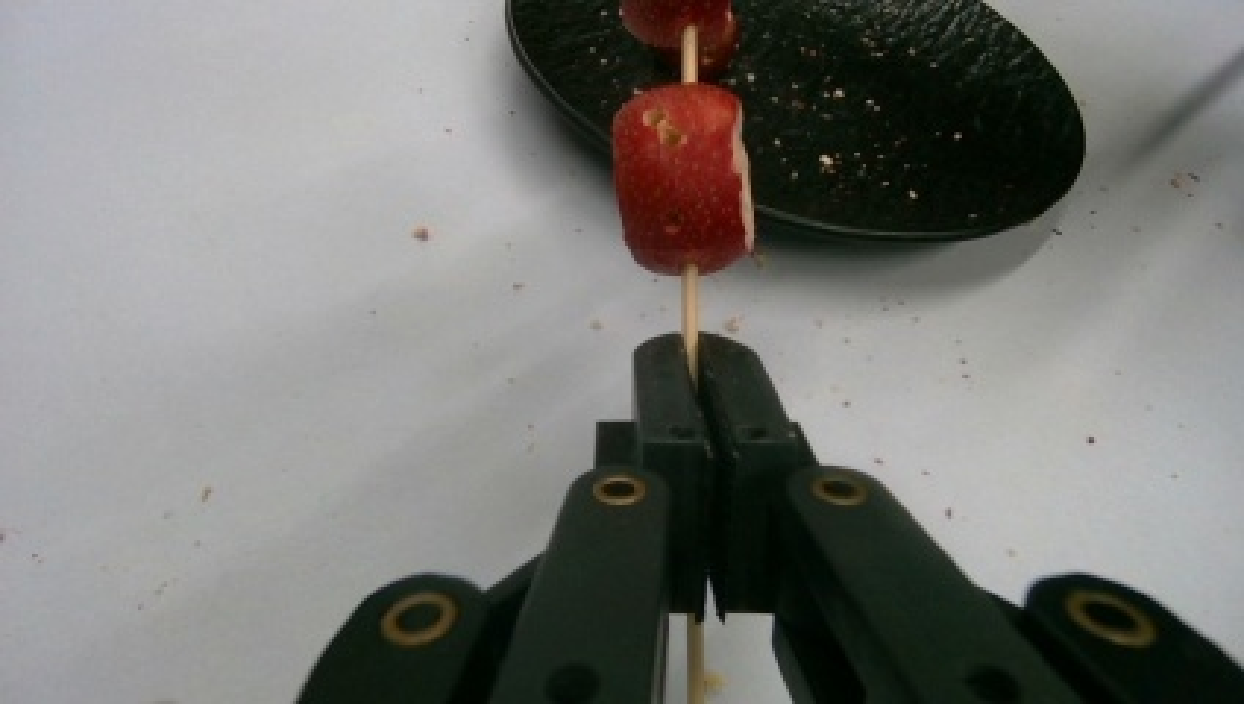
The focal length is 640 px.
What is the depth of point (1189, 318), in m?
0.203
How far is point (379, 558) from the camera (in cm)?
12.6
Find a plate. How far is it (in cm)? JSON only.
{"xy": [913, 127], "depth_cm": 22.8}
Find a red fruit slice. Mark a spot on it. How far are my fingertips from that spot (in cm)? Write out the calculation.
Where the fingertips would meet: pixel (676, 394), depth ~ 11.4 cm
Red fruit slice: pixel (679, 154), depth ~ 8.1 cm
Forward = object depth - fingertip depth = 8.1 - 11.4 = -3.3 cm
Right of the fingertips ~ -0.2 cm
Down from the fingertips ~ -3.3 cm
Total distance = sqrt(forward**2 + right**2 + down**2) = sqrt((-3.3)**2 + (-0.2)**2 + (-3.3)**2) = 4.7 cm
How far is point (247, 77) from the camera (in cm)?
20.7
